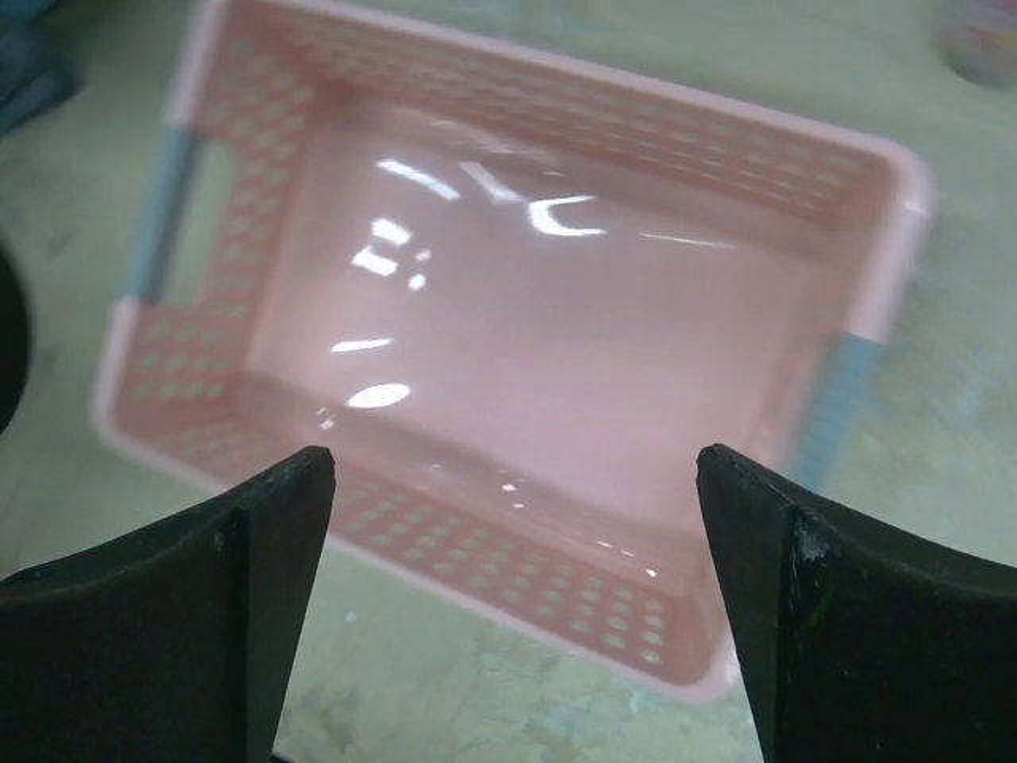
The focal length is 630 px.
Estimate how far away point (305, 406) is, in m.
0.350
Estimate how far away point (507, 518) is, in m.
0.325
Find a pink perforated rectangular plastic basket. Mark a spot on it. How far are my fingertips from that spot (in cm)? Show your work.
Where the fingertips would meet: pixel (514, 456), depth ≈ 15.0 cm
Pink perforated rectangular plastic basket: pixel (510, 274), depth ≈ 32.1 cm
Ahead = object depth - fingertip depth = 32.1 - 15.0 = 17.1 cm
Right of the fingertips ≈ -0.3 cm
Down from the fingertips ≈ -7.5 cm
Straight-line distance = √(ahead² + right² + down²) = √(17.1² + (-0.3)² + (-7.5)²) = 18.7 cm
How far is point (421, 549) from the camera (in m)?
0.278
